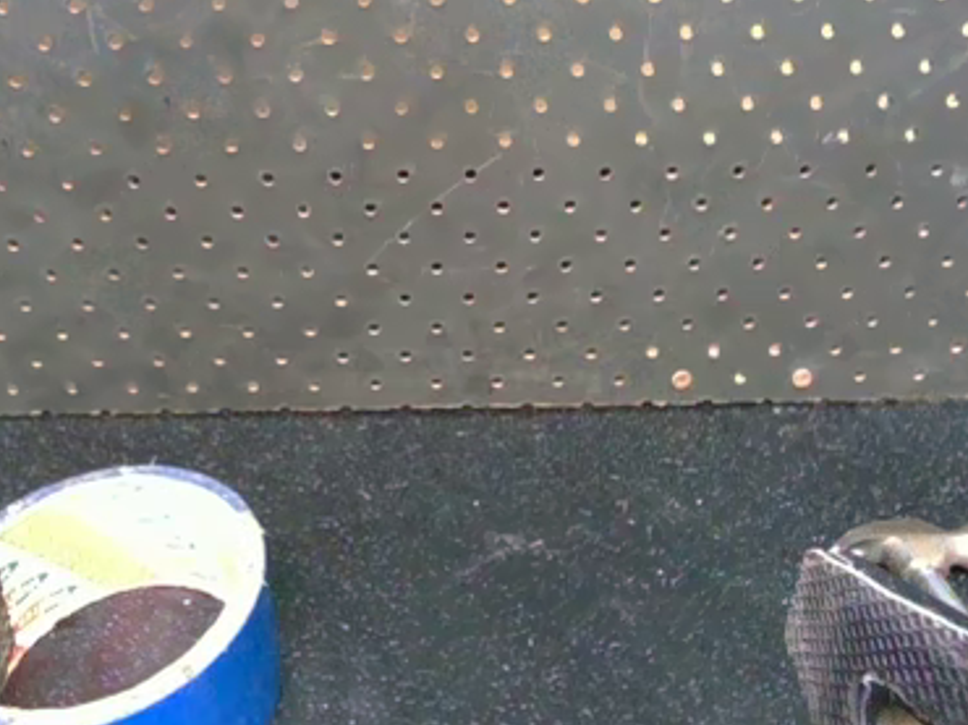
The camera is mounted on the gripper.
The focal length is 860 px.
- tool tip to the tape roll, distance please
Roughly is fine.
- 198mm in a straight line.
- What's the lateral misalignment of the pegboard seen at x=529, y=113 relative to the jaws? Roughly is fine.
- Approximately 43mm to the right.
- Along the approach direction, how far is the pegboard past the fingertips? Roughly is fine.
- Roughly 236mm.
